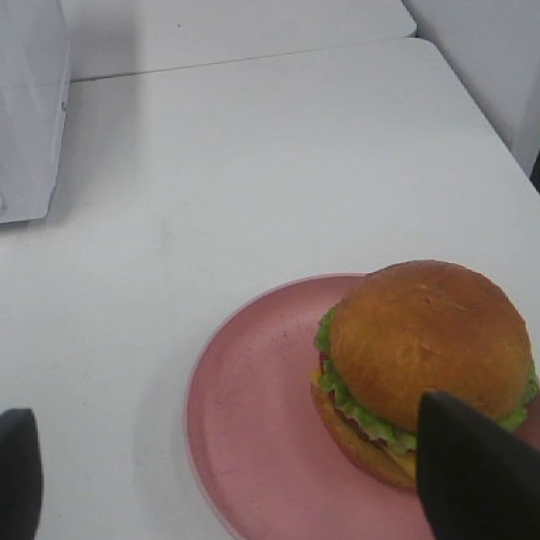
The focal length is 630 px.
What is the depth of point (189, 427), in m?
0.379
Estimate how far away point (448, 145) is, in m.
0.576
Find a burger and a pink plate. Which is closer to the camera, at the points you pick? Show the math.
Burger: pixel (427, 359), depth ~ 31.2 cm
Pink plate: pixel (251, 441), depth ~ 38.4 cm
Compare the depths: 31.2 < 38.4
Closer to the camera: burger
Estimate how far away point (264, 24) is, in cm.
75.7
